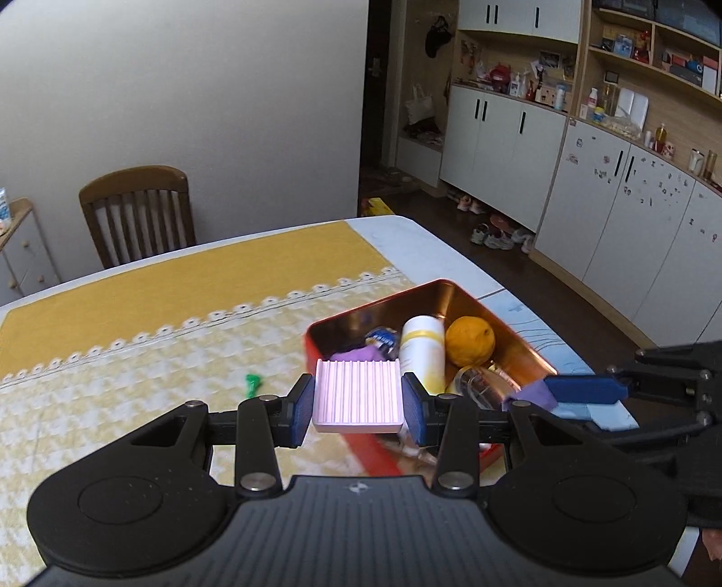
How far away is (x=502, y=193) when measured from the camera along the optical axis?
6.808 feet

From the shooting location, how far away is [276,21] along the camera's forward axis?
0.818 m

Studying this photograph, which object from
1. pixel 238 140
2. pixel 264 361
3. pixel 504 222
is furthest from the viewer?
pixel 504 222

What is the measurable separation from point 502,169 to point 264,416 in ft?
7.697

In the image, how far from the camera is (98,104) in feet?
2.275

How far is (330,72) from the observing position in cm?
102.8

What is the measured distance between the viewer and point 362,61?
104.8cm

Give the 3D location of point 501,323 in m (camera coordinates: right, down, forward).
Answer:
(0.147, 0.024, 0.323)

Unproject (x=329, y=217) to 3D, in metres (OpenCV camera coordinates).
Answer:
(-0.118, -0.353, 1.417)

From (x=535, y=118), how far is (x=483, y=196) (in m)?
0.739

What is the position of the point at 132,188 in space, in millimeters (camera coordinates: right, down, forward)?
(-716, -356, 862)

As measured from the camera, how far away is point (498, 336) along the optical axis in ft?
1.094

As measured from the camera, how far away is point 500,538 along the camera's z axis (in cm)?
4.1

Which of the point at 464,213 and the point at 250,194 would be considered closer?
the point at 250,194

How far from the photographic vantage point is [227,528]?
4.6 centimetres

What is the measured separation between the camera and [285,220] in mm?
1320

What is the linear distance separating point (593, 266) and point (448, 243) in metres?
0.950

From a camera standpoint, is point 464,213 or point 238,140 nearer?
point 238,140

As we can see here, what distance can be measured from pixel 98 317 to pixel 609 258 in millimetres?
2116

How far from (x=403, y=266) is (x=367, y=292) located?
0.090 meters

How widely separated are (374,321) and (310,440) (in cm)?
14.0

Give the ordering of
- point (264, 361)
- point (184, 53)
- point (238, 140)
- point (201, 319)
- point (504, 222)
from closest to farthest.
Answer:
1. point (264, 361)
2. point (201, 319)
3. point (184, 53)
4. point (238, 140)
5. point (504, 222)

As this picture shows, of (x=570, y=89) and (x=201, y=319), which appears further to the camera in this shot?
(x=570, y=89)
